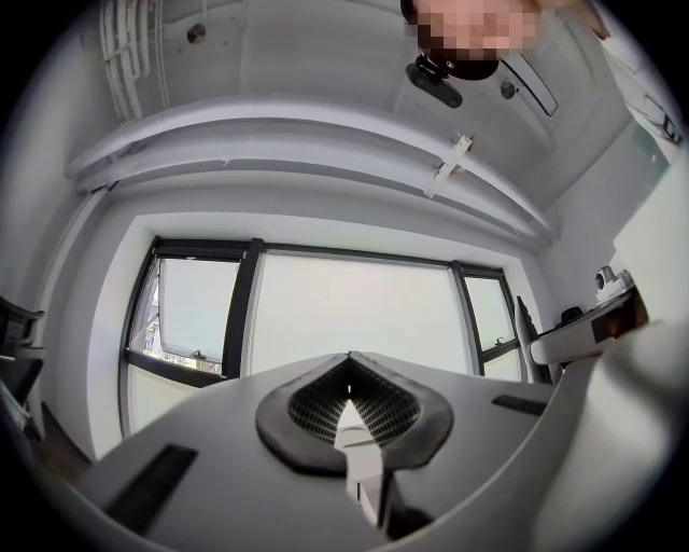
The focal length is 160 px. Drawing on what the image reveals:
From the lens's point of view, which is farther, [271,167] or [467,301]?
[467,301]

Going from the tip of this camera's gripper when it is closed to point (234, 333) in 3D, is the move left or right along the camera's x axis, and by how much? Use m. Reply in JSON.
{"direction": "left", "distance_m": 0.600}

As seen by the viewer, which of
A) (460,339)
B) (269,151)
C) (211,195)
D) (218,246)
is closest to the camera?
(269,151)

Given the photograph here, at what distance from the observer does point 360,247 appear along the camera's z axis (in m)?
1.144

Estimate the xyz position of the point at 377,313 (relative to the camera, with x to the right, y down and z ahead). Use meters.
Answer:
(0.213, 0.259, 1.065)

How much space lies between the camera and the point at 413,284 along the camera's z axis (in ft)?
4.061

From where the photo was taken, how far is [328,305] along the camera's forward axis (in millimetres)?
1017

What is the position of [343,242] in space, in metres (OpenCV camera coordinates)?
(-0.011, -0.221, 1.078)

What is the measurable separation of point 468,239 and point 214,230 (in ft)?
6.181

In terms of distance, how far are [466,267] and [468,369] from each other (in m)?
0.908

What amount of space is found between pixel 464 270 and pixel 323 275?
129.2 centimetres

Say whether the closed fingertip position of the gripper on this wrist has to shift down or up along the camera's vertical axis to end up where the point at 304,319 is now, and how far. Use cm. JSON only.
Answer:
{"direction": "down", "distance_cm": 21.7}

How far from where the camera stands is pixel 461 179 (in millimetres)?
858

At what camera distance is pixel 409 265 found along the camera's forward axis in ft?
4.269

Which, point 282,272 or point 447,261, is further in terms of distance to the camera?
point 447,261

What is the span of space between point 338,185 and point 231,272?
89.1 centimetres

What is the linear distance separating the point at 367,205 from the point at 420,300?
80.3 cm

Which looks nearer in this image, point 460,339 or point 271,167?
point 271,167

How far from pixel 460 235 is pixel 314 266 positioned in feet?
3.803

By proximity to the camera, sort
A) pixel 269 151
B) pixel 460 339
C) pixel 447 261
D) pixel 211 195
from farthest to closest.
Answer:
1. pixel 447 261
2. pixel 460 339
3. pixel 211 195
4. pixel 269 151

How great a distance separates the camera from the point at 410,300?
116.8 centimetres

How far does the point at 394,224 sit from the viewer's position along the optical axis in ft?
3.211

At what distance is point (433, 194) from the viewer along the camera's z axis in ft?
3.021

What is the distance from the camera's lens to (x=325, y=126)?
0.604 metres

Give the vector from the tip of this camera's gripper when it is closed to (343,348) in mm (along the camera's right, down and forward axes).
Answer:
(-18, 389, 810)

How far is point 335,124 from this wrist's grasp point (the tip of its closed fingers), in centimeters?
90.9

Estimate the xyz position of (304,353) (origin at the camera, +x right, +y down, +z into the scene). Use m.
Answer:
(-0.236, 0.447, 0.860)
